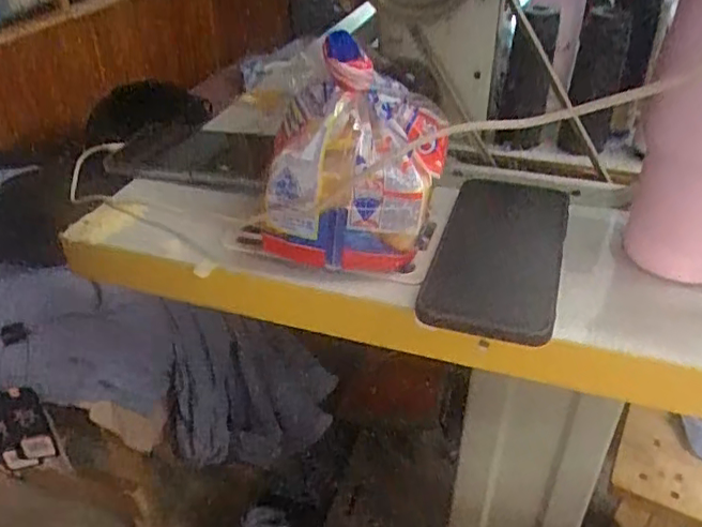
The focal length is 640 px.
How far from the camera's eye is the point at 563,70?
558mm

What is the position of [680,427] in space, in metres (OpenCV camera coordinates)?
(0.335, 0.167, 0.653)

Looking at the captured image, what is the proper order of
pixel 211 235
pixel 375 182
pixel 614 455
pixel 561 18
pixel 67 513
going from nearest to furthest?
1. pixel 375 182
2. pixel 211 235
3. pixel 561 18
4. pixel 614 455
5. pixel 67 513

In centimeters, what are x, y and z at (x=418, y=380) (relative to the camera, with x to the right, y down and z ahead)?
(10.6, 18.3, 99.9)

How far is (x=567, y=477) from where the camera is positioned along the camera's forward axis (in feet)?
1.841

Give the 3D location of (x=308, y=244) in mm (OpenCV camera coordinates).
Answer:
(-27, -12, 410)

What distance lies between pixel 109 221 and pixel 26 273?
11.92 inches

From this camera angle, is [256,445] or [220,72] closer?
[256,445]

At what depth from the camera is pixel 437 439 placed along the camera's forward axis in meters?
1.074

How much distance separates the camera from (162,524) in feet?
3.397

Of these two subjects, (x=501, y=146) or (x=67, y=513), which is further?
(x=67, y=513)

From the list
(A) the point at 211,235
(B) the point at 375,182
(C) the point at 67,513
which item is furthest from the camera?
(C) the point at 67,513

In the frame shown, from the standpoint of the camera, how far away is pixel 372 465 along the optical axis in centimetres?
107.6

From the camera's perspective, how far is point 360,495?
3.562 feet

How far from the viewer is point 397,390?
1.005m

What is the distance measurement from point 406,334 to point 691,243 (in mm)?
181

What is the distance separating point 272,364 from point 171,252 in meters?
0.460

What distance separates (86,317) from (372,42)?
1.380ft

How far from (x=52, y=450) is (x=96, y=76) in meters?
0.566

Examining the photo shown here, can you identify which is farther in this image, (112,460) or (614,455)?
(112,460)

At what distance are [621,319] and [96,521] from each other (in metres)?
0.935

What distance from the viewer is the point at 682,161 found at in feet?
1.176

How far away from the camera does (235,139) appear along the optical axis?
1.951 feet
